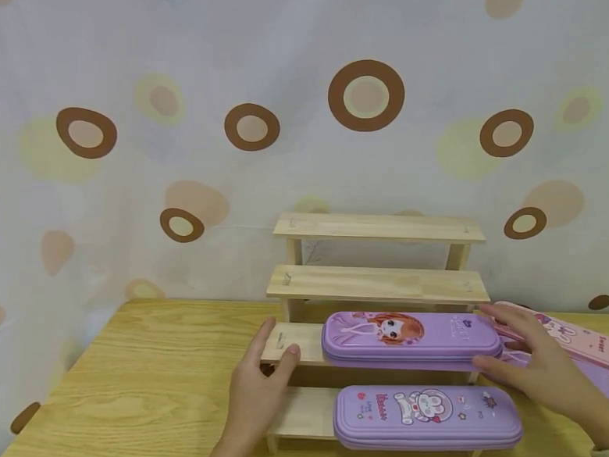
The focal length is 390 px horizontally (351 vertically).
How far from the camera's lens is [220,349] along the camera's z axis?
65.8 centimetres

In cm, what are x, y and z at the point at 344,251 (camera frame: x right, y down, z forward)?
(6.9, 4.3, 65.1)

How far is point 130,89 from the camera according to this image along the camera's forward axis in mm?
508

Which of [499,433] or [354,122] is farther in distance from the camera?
[354,122]

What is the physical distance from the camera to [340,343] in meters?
0.47

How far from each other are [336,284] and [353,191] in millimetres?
167

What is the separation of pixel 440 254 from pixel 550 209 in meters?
0.20

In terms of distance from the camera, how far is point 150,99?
52.0 cm

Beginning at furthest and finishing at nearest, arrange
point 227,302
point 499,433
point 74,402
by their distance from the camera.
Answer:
point 227,302 > point 74,402 > point 499,433

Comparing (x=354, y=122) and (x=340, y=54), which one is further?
(x=354, y=122)

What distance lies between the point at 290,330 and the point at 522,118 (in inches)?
17.68

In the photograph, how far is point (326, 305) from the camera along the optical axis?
0.74 metres

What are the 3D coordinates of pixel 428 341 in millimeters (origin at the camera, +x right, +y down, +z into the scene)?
(148, 150, 452)

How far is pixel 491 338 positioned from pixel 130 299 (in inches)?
24.59

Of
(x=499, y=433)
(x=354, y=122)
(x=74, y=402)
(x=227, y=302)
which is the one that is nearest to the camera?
(x=499, y=433)

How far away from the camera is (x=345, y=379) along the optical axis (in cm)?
55.4

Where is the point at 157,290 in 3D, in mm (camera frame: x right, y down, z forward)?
(-271, 127, 759)

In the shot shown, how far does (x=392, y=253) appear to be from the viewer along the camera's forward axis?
0.63m

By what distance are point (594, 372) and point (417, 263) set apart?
11.76 inches

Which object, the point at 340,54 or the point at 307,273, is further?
the point at 307,273

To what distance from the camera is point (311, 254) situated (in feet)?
2.20

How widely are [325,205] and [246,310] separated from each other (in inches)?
11.12

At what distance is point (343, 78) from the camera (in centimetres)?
48.9
